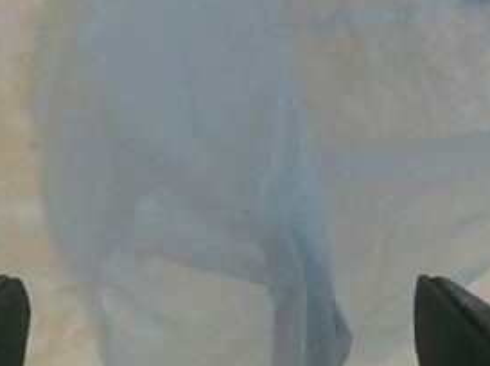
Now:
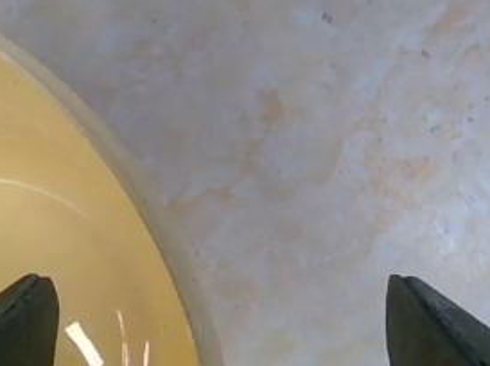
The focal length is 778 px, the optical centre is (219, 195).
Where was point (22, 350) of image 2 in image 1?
on the gripper
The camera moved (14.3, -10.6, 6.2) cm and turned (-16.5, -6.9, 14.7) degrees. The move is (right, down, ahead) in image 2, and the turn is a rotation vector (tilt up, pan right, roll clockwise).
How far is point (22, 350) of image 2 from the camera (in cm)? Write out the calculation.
Match in image 1: it moves with the camera, so can't triangulate
Depth ≈ 12.1 cm
